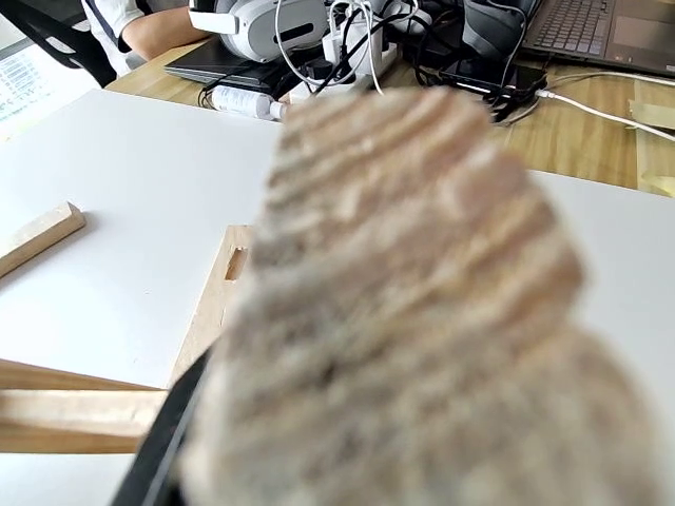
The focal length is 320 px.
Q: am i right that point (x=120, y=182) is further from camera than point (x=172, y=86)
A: Nope
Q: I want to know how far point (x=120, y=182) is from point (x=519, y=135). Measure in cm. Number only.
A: 46.7
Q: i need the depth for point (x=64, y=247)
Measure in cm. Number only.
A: 33.9
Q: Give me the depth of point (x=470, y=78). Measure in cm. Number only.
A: 40.9
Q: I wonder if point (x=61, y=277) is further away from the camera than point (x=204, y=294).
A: Yep
